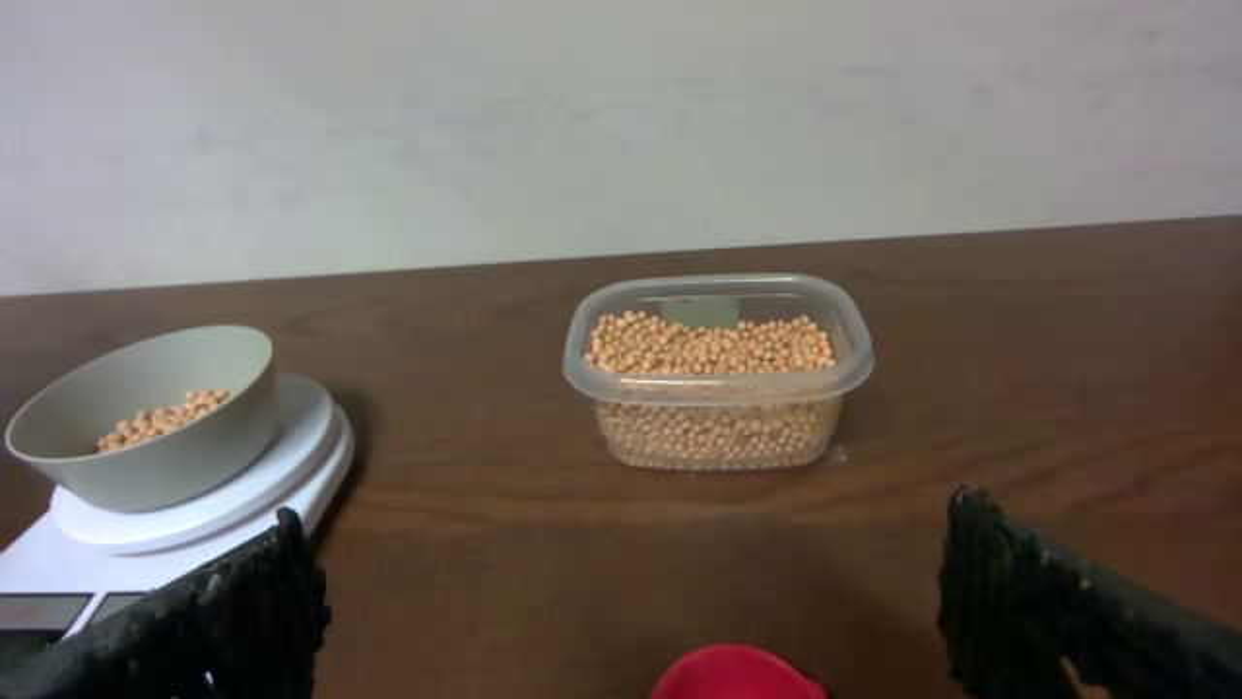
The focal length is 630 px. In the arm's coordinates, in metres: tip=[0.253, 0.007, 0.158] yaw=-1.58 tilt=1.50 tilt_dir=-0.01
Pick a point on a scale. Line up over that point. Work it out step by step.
Scale: pixel (92, 556)
Spot straight below the gripper: below the picture
Error right in the picture ≈ -0.273 m
Error up in the picture ≈ 0.152 m
Picture right, in the arm's axes = (cos(yaw), sin(yaw)) = (cos(-1.58), sin(-1.58)) = (-0.009, -1.000)
Picture up, in the arm's axes = (-sin(yaw), cos(yaw)) = (1.000, -0.009)
Move = error right * picture right + error up * picture up = -0.273 * (-0.009, -1.000) + 0.152 * (1.000, -0.009) = (0.154, 0.272) m
Target = tip + move = (0.253, 0.007) + (0.154, 0.272) = (0.407, 0.279) m
Distance to move = sqrt(0.154^2 + 0.272^2) = 0.313 m
Lined up already (within 0.02 m)? 0.313 >= 0.02, so no
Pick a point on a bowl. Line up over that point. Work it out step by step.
Bowl: pixel (136, 478)
Spot straight below the gripper: below the picture
Error right in the picture ≈ -0.228 m
Error up in the picture ≈ 0.153 m
Picture right, in the arm's axes = (cos(yaw), sin(yaw)) = (cos(-1.58), sin(-1.58)) = (-0.009, -1.000)
Picture up, in the arm's axes = (-sin(yaw), cos(yaw)) = (1.000, -0.009)
Move = error right * picture right + error up * picture up = -0.228 * (-0.009, -1.000) + 0.153 * (1.000, -0.009) = (0.155, 0.227) m
Target = tip + move = (0.253, 0.007) + (0.155, 0.227) = (0.408, 0.234) m
Distance to move = sqrt(0.155^2 + 0.227^2) = 0.275 m
Lined up already (within 0.02 m)? 0.275 >= 0.02, so no
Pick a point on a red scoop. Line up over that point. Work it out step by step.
Red scoop: pixel (726, 670)
Spot straight below the gripper: below the picture
Error right in the picture ≈ 0.026 m
Error up in the picture ≈ 0.070 m
Picture right, in the arm's axes = (cos(yaw), sin(yaw)) = (cos(-1.58), sin(-1.58)) = (-0.009, -1.000)
Picture up, in the arm's axes = (-sin(yaw), cos(yaw)) = (1.000, -0.009)
Move = error right * picture right + error up * picture up = 0.026 * (-0.009, -1.000) + 0.070 * (1.000, -0.009) = (0.070, -0.027) m
Target = tip + move = (0.253, 0.007) + (0.070, -0.027) = (0.323, -0.020) m
Distance to move = sqrt(0.070^2 + (-0.027)^2) = 0.075 m
Lined up already (within 0.02 m)? 0.075 >= 0.02, so no
